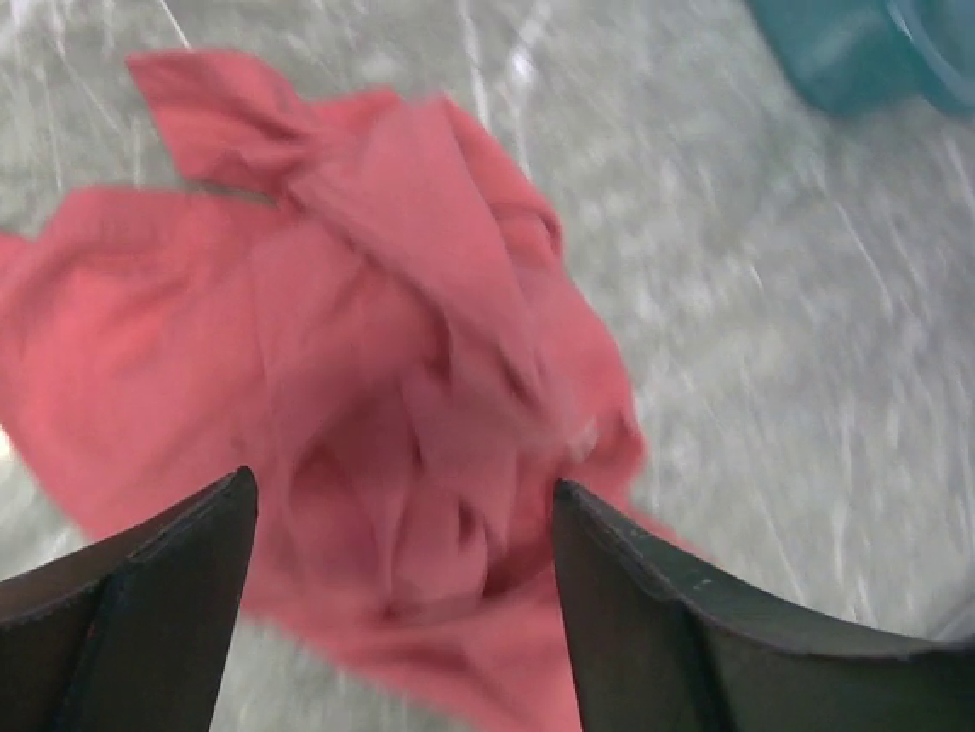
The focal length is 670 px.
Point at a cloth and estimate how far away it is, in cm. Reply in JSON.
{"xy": [371, 336], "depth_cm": 22.6}
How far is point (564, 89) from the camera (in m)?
0.348
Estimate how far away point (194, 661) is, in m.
0.113
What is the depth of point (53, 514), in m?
0.256
